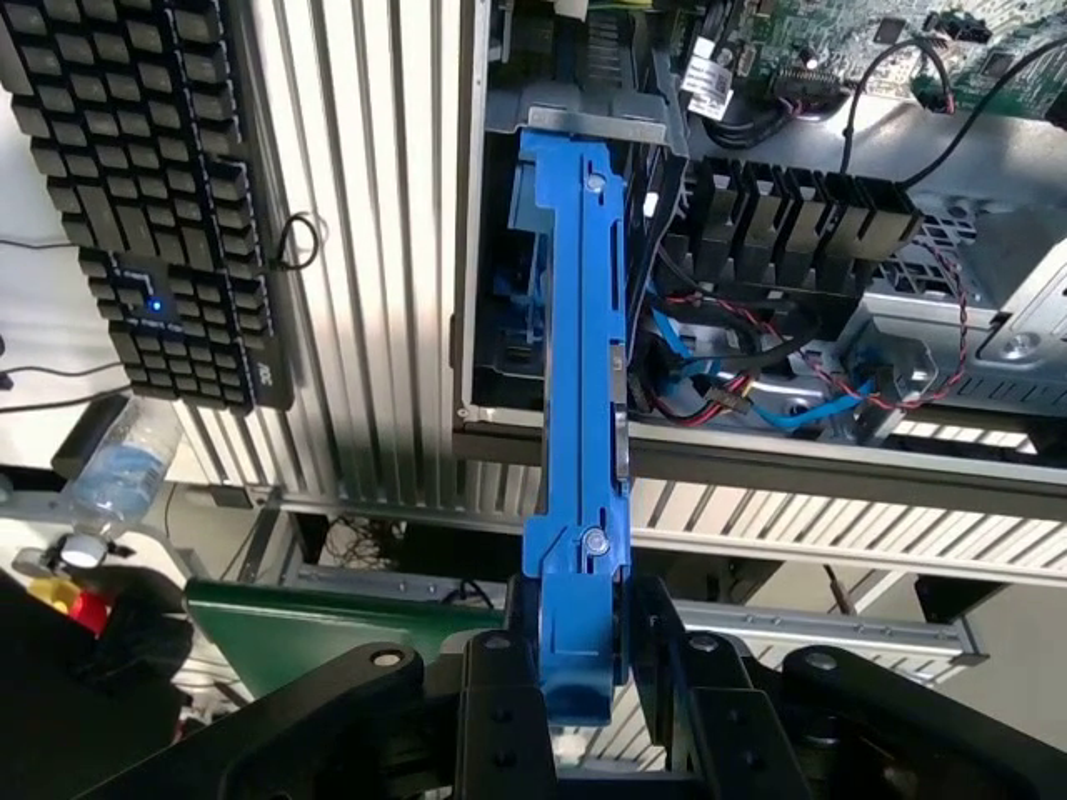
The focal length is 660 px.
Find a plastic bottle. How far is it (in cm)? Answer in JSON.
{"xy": [112, 492], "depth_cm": 64.0}
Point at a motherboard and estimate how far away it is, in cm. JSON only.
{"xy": [821, 42], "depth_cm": 31.6}
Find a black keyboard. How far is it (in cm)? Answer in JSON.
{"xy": [124, 87], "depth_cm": 34.2}
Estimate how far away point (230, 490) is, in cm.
71.3
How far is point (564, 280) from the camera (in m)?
0.179
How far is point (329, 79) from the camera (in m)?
0.365
